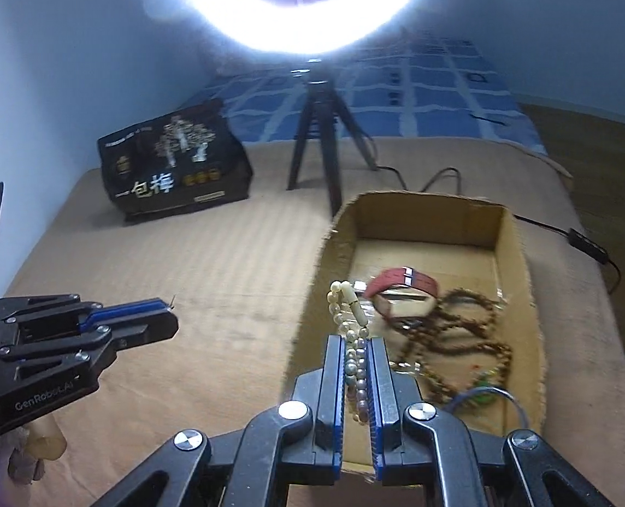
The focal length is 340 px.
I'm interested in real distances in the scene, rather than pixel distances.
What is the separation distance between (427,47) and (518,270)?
3.784 feet

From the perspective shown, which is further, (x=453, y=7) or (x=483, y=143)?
(x=453, y=7)

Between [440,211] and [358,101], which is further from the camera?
[358,101]

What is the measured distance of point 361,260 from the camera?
1.165 ft

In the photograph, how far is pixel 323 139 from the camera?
374 mm

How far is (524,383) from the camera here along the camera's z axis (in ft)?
0.654

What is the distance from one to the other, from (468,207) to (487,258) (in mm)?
61

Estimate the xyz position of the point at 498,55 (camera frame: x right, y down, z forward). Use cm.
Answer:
(84.0, -94.2, 119.6)

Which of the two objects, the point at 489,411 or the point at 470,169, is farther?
the point at 470,169

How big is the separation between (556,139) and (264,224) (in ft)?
4.311

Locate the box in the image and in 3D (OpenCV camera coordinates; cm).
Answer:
(517, 261), at (18.1, 0.7, 26.0)

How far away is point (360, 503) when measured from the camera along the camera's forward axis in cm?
20.0

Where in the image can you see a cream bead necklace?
(347, 310)

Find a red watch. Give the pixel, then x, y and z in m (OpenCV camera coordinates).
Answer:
(405, 279), at (0.073, 0.021, 0.259)

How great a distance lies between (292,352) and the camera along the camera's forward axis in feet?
0.764

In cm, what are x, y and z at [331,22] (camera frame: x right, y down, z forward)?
(1.2, -22.7, 27.3)

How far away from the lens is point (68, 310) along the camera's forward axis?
6.55 inches

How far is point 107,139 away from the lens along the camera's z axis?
436mm

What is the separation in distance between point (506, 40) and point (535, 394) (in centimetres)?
161.4

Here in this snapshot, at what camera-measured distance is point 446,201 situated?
0.320 meters
